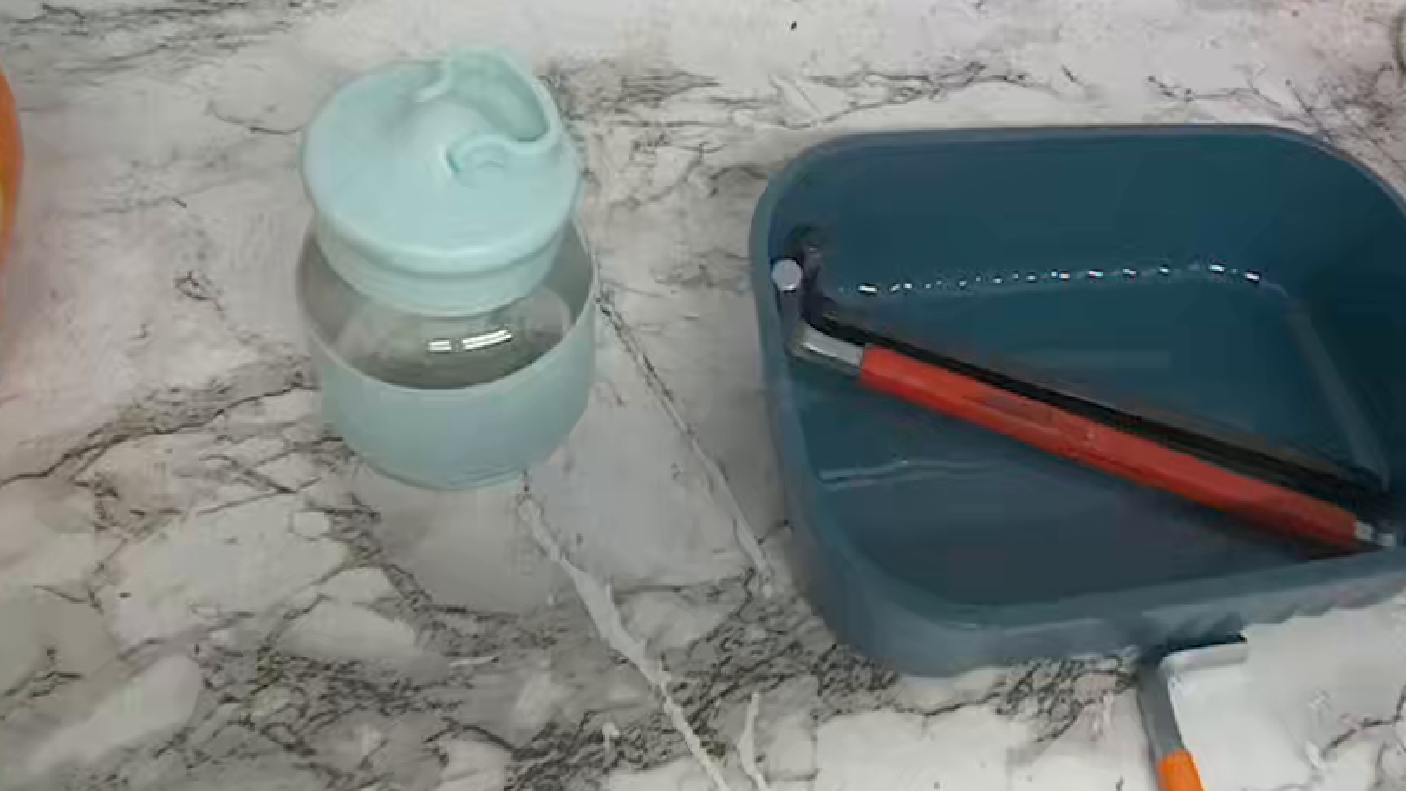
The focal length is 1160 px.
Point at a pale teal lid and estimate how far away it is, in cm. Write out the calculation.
Pixel: (439, 143)
Endpoints: (316, 218), (577, 151)
Size in the image = sqrt((577 - 316)**2 + (218 - 151)**2) = 269 px
Real size ~ 6.3 cm
Depth = focal length * real size / size in the image = 1160 * 6.3 / 269 = 27.2 cm
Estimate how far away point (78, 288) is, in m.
0.364
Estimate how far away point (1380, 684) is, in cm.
37.2
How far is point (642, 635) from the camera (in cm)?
33.3
